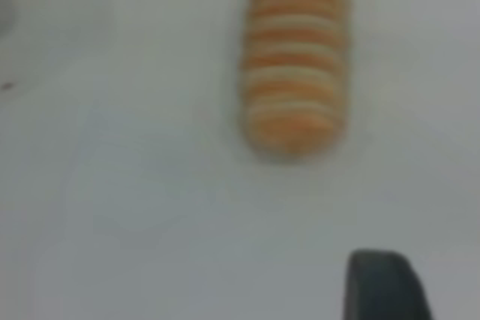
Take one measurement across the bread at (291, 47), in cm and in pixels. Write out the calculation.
Actual size ≈ 6.3 cm
Edges: (242, 46), (350, 49)
Apparent size = √((350 - 242)² + (49 - 46)²) = 108 px
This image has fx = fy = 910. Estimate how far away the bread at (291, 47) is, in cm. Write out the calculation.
Distance from the camera = focal length × actual size / apparent size = 910 × 6.3 / 108 = 53.1 cm
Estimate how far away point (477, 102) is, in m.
0.540
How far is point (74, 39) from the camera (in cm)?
59.0
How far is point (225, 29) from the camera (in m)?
0.584
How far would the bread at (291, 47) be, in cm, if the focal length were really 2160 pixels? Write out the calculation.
Distance from the camera = focal length × actual size / apparent size = 2160 × 6.3 / 108 = 126.0 cm
